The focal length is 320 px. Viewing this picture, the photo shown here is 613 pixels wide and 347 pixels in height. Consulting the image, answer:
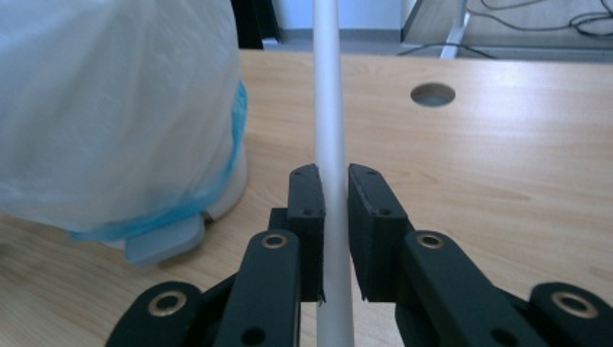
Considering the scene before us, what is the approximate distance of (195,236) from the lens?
0.263 meters

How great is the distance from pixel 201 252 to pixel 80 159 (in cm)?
13.8

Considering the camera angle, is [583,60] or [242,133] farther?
[583,60]

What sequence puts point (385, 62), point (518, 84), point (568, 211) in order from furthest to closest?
1. point (385, 62)
2. point (518, 84)
3. point (568, 211)

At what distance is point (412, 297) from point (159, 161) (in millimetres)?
196

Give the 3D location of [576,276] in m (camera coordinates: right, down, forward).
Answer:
(0.183, 0.070, 0.211)

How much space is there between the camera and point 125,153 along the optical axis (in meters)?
0.180

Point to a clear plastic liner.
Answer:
(109,109)

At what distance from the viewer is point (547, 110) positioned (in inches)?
12.50

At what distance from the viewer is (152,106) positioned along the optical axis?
0.175 metres

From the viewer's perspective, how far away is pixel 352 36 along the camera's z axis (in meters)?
1.761

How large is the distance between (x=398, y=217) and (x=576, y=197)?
260 millimetres

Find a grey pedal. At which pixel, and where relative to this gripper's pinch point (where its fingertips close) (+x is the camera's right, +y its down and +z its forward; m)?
(162, 242), offset (-0.128, 0.051, 0.149)

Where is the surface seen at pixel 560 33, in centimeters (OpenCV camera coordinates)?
(118.5, -64.9, 145.4)

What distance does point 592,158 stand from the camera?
270 millimetres

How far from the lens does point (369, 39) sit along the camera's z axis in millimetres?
1728

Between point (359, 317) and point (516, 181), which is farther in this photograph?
point (516, 181)

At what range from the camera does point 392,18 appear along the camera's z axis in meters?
1.607

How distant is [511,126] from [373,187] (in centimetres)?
29.5
